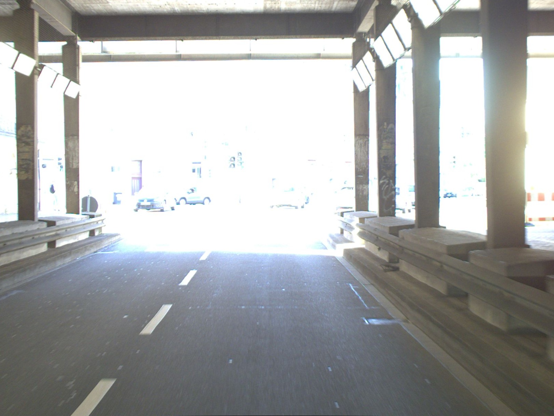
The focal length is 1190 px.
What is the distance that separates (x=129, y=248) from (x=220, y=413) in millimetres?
22395

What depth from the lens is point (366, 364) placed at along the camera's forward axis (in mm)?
10639

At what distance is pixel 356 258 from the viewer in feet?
80.3

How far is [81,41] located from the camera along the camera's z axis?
3174 centimetres

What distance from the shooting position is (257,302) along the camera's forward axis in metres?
16.0

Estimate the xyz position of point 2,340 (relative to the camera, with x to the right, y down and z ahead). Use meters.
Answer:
(-2.83, 1.35, 12.23)

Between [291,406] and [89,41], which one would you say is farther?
[89,41]

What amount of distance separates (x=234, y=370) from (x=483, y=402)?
7.80ft

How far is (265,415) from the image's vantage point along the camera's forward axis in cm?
814

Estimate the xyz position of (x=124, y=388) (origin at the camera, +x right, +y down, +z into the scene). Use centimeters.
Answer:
(-118, 139, 916)

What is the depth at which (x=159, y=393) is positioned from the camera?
898 centimetres

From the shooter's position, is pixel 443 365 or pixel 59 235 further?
pixel 59 235

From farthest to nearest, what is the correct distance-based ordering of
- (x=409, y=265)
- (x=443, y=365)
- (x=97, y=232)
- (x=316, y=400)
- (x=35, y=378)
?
(x=97, y=232) → (x=409, y=265) → (x=443, y=365) → (x=35, y=378) → (x=316, y=400)

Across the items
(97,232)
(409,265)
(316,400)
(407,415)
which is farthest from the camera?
(97,232)

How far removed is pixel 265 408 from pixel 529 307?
8.89ft

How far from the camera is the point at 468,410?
329 inches

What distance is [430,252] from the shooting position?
15.7 m

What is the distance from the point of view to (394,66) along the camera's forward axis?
25.4m

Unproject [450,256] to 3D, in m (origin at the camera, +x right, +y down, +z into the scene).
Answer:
(2.10, 0.58, 14.37)

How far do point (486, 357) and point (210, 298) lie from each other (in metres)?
7.38

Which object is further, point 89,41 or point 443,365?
point 89,41

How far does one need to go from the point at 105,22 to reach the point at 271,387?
24.9m

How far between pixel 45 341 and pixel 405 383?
431cm
